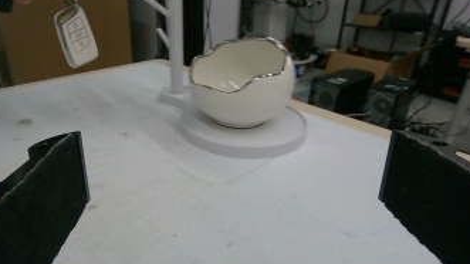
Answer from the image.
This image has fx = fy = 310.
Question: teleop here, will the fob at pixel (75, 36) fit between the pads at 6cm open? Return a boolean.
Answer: true

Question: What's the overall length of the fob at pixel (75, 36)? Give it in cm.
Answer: approx. 5.9cm

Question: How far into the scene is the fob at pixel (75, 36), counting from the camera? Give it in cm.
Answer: approx. 33.5cm

